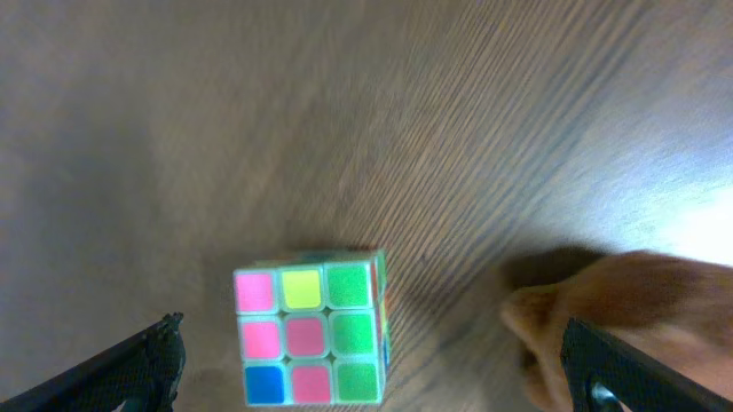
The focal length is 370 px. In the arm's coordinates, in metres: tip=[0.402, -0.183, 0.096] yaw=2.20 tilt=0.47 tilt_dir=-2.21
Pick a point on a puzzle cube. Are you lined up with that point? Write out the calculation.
Puzzle cube: at (309, 302)
Going straight down, the gripper lands at: (385, 291)
Offset right in the picture ≈ -0.028 m
Offset up in the picture ≈ -0.003 m
Picture right, in the arm's axes = (cos(yaw), sin(yaw)) = (cos(2.20), sin(2.20)) = (-0.589, 0.808)
Picture up, in the arm's axes = (-sin(yaw), cos(yaw)) = (-0.808, -0.589)
Move = offset right × picture right + offset up × picture up = -0.028 × (-0.589, 0.808) + (-0.003) × (-0.808, -0.589) = (0.019, -0.021) m
Target = tip + move = (0.402, -0.183) + (0.019, -0.021) = (0.421, -0.204) m
Length of the move = √(0.019² + (-0.021)²) = 0.028 m
Lined up (within 0.02 m)? 0.028 ≥ 0.02, so no
